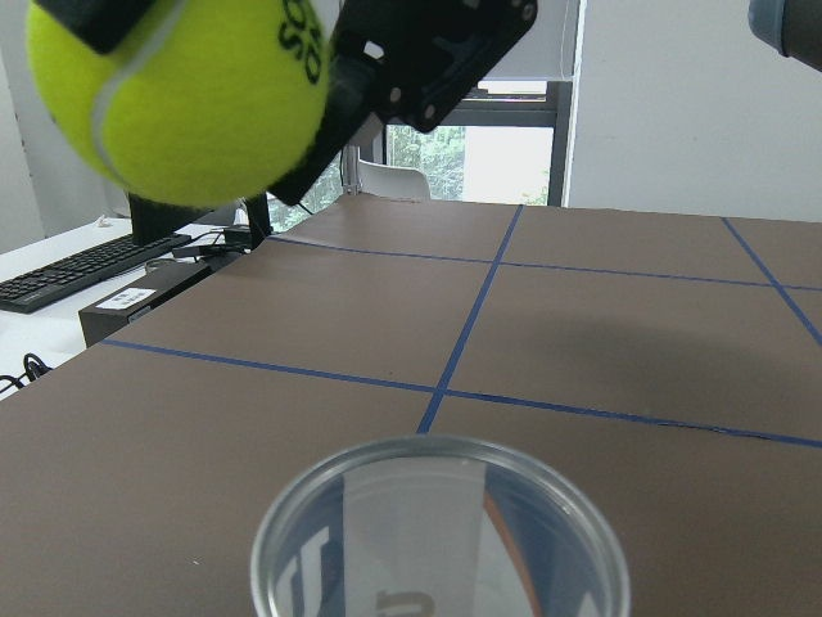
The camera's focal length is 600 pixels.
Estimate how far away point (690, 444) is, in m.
0.51
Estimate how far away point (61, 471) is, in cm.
47.4
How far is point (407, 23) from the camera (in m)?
0.17
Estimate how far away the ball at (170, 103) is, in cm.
12.3
